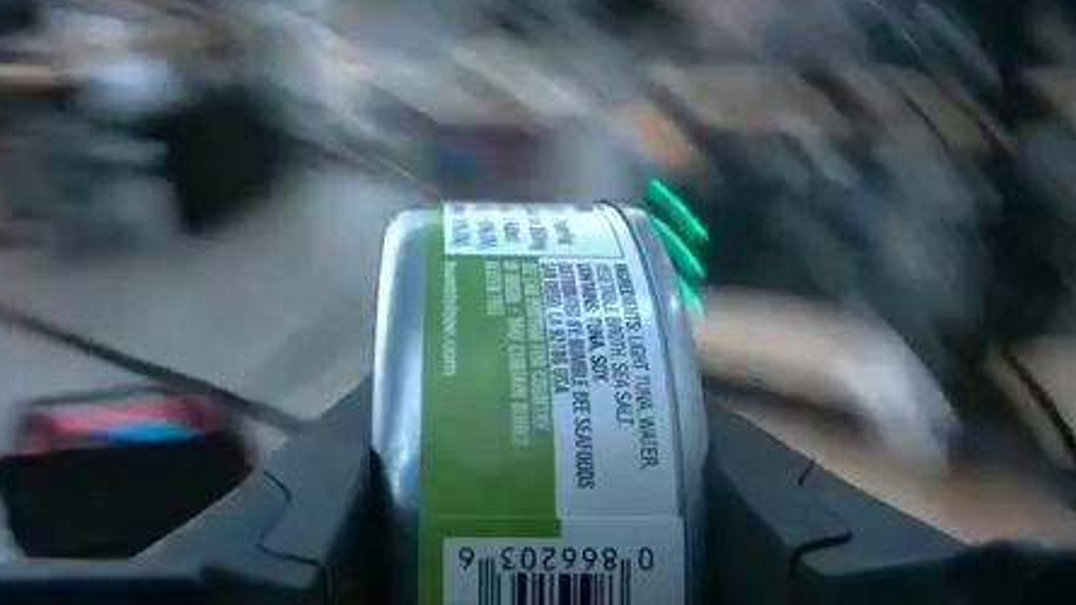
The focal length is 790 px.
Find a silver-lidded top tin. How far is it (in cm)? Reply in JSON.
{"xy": [538, 385], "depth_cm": 7.7}
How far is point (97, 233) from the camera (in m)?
3.555
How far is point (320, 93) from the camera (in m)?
3.856
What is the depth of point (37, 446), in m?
1.575
